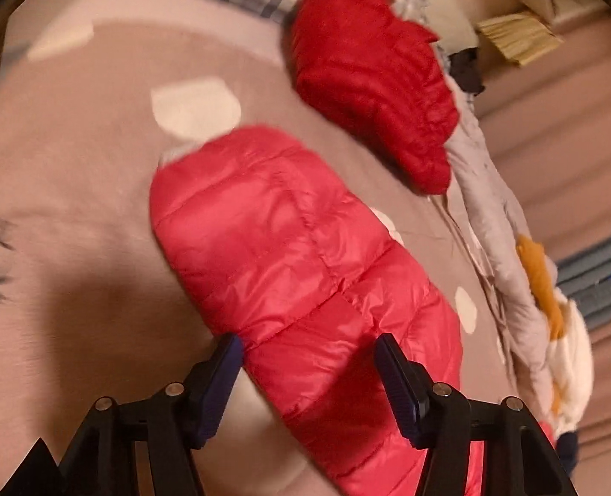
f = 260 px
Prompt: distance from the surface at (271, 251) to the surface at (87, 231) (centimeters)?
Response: Close to 8 cm.

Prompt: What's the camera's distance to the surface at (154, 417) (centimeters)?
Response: The surface at (154, 417) sits about 5 cm away.

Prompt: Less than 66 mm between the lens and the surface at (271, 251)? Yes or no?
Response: No.

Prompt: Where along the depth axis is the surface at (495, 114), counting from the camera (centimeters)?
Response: It's roughly 96 cm from the lens.

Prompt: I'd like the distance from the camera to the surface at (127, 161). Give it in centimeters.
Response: 10 cm from the camera.

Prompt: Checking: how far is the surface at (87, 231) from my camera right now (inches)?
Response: I'd estimate 3 in.

